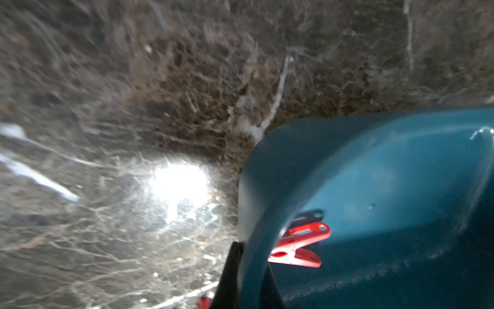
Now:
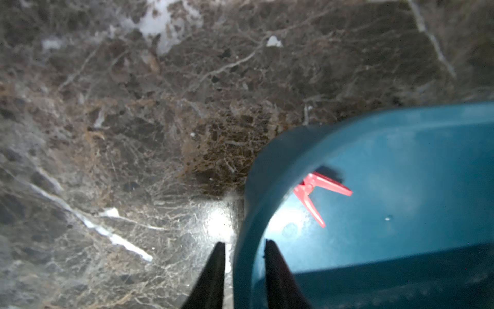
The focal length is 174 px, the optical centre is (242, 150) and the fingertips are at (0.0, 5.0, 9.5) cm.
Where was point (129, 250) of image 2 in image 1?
[43, 185]
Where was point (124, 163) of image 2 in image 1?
[35, 63]
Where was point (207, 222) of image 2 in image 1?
[155, 164]
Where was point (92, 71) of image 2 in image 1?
out of view
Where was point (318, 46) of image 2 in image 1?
out of view
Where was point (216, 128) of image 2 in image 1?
[181, 49]
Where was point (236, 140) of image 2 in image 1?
[204, 74]
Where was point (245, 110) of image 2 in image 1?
[222, 38]
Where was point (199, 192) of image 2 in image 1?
[149, 127]
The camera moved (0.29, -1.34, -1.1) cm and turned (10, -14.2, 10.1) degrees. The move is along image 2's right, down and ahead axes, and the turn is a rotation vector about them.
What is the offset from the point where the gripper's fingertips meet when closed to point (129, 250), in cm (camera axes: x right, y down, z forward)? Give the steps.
Match in image 1: (43, 185)
Lens distortion: small, but non-square pixels can throw off triangulation
Depth by eye ≈ 11.9 cm
Right of the camera ≈ -7.8 cm
Down from the camera ≈ 6.4 cm
Offset = (right, down, depth) - fingertips = (-7.8, 6.4, 11.9) - (0.0, 5.0, 9.5) = (-7.8, 1.4, 2.4) cm
Between the fingers? no
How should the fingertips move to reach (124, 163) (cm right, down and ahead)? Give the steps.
Match in image 1: (35, 63)
Lens distortion: small, but non-square pixels can throw off triangulation
Depth by eye ≈ 10.7 cm
Right of the camera = (x - centre x) * depth / focal length = (124 - 242) * 10.7 / 174 = -7.3 cm
Down from the camera = (y - centre y) * depth / focal length = (163 - 150) * 10.7 / 174 = 0.8 cm
Offset = (right, down, depth) - fingertips = (-7.3, 0.8, 10.7) - (0.0, 5.0, 9.5) = (-7.3, -4.2, 1.2) cm
Between the fingers? no
